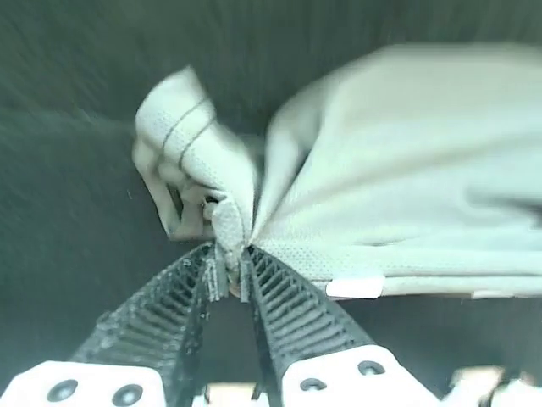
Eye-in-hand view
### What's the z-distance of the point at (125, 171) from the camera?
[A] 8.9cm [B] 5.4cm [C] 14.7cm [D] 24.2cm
[D]

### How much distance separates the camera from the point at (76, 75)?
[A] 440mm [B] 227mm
[B]

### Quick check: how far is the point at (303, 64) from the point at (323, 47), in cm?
1.4cm.

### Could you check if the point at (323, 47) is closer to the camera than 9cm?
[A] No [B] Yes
[A]

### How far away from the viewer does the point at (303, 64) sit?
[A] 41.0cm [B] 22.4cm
[B]

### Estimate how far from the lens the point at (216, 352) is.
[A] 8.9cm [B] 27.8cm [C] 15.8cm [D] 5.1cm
[B]

